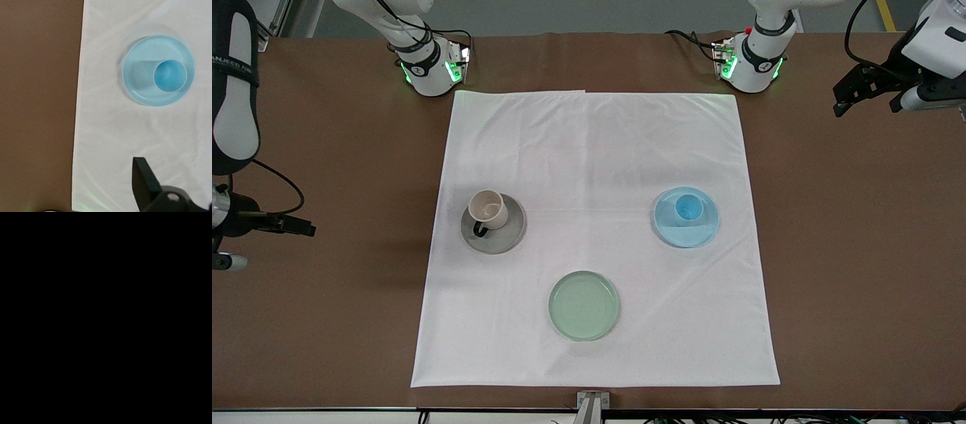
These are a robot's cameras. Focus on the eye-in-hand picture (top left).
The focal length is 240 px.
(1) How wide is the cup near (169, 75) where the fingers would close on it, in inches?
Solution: Probably around 3.0 inches.
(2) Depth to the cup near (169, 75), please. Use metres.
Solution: 0.607 metres or so.
